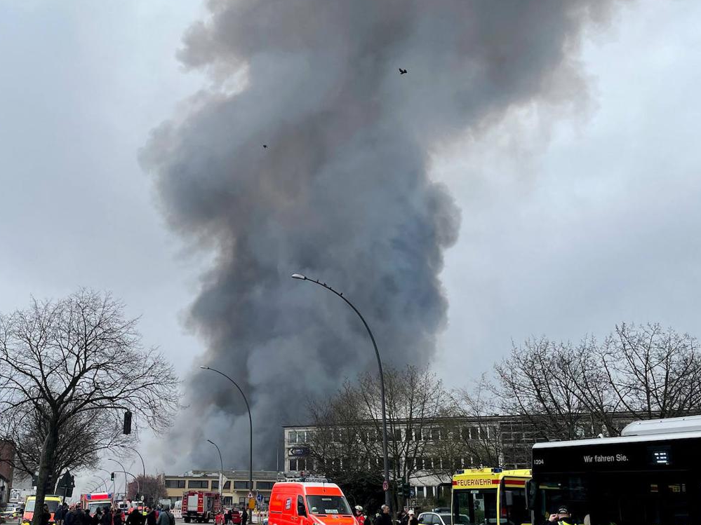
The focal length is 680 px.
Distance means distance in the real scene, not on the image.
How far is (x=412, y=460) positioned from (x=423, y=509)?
1154cm

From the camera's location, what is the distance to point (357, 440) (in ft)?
172

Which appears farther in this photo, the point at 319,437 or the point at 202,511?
the point at 202,511

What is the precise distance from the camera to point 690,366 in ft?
111

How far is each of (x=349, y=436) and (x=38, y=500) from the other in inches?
1093

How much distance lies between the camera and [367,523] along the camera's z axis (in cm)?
3659

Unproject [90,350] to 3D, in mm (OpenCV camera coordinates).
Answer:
(-11214, 3792, 29104)

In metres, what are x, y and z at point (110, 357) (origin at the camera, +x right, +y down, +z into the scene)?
(-10.45, 4.16, 29.36)

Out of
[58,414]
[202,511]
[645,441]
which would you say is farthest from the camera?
[202,511]

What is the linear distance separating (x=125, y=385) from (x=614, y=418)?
25147 mm

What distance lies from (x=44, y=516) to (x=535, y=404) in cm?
2449

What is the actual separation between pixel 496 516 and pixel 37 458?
188 feet

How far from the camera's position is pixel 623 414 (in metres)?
35.9

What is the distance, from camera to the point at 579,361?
36613 millimetres

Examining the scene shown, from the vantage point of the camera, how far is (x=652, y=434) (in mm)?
11938

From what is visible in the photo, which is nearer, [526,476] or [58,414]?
[526,476]

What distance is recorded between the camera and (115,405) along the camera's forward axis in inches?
1164

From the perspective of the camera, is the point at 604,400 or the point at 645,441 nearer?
the point at 645,441

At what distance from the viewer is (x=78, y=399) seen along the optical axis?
29241 millimetres

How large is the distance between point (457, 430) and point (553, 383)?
45.4ft

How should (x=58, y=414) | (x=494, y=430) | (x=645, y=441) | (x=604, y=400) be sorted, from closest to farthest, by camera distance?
1. (x=645, y=441)
2. (x=58, y=414)
3. (x=604, y=400)
4. (x=494, y=430)

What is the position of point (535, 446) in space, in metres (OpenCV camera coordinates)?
(3.61, 3.59, 13.24)

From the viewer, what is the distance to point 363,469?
5066 centimetres
